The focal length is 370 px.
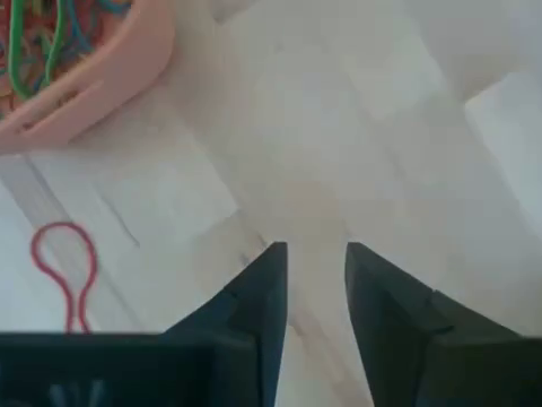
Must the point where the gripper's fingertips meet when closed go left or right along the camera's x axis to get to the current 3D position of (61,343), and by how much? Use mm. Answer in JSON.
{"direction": "left", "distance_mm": 34}

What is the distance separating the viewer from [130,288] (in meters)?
0.231

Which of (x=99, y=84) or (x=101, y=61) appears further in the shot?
(x=99, y=84)

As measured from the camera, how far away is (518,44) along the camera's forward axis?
0.202 meters

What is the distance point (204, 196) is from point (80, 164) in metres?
0.079

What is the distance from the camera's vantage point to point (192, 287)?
0.229 m

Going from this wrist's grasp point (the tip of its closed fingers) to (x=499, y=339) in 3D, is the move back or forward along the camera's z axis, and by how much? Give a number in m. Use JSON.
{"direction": "back", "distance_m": 0.055}

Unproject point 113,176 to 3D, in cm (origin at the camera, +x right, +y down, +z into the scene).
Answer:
(-9.6, -1.6, 22.5)

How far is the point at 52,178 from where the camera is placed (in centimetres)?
22.8

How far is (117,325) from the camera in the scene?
234 millimetres

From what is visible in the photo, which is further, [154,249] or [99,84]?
[154,249]

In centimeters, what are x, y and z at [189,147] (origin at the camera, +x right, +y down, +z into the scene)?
(-4.9, -3.4, 22.1)

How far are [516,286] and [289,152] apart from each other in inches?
6.27

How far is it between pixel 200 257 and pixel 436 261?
143 millimetres

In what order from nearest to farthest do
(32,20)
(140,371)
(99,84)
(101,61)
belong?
(140,371) → (101,61) → (99,84) → (32,20)

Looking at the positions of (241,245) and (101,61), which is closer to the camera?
(101,61)

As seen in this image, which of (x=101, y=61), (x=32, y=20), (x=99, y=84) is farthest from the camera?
(x=32, y=20)

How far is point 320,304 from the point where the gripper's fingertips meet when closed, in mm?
124

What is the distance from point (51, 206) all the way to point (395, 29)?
23.2cm

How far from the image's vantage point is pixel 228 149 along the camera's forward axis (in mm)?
219

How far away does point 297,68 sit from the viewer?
0.212m

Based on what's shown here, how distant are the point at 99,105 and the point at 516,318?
0.268 metres

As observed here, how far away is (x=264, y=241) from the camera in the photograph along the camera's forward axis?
22.3 centimetres

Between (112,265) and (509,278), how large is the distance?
0.244 meters

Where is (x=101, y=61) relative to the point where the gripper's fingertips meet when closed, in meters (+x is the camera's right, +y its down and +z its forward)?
(-0.080, -0.073, 0.034)

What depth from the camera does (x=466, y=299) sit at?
0.218 meters

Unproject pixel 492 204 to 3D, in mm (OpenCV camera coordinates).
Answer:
(132, 0, 211)
